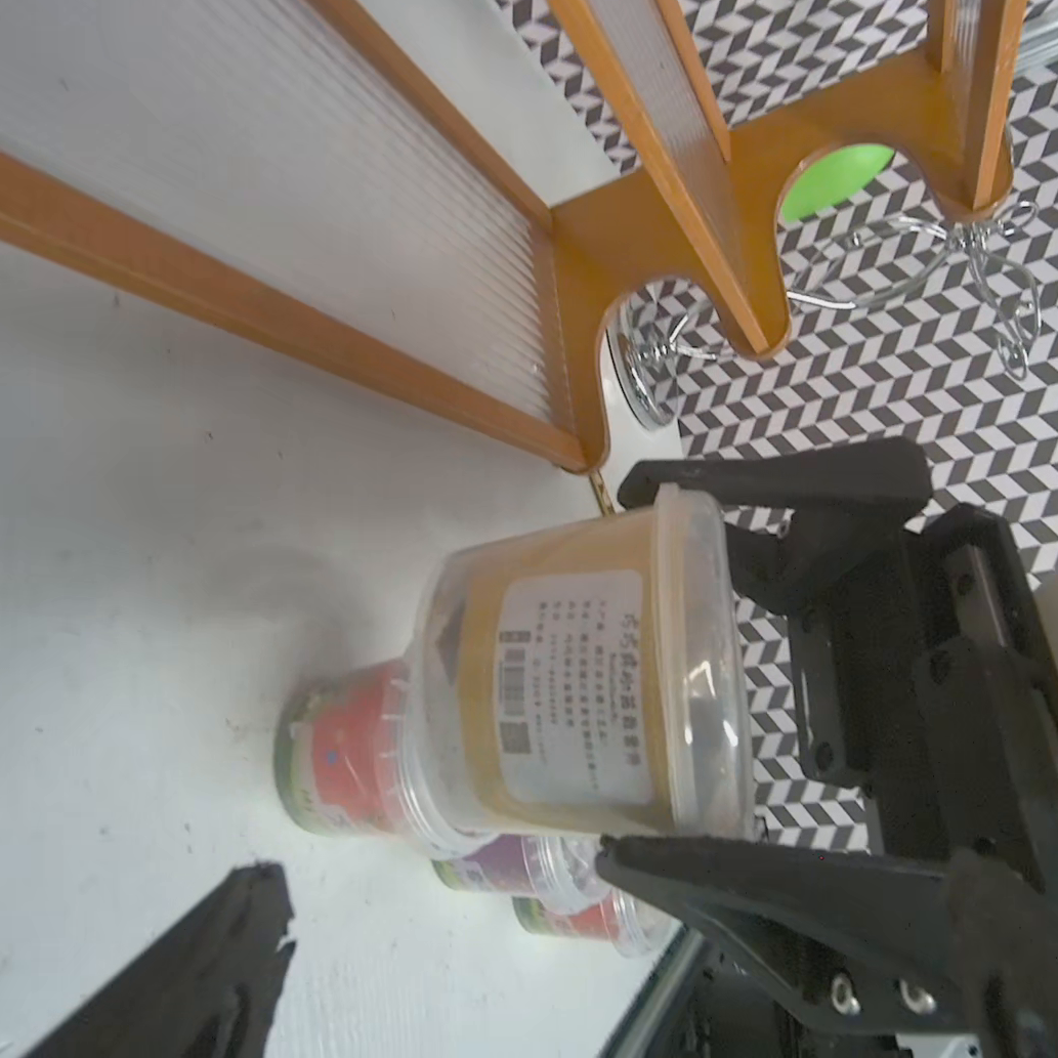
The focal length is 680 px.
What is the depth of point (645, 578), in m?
0.140
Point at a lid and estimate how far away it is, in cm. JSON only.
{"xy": [689, 543], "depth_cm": 14.5}
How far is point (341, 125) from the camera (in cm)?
34.4
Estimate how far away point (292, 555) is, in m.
0.267
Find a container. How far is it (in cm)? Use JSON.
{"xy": [580, 706], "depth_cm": 13.7}
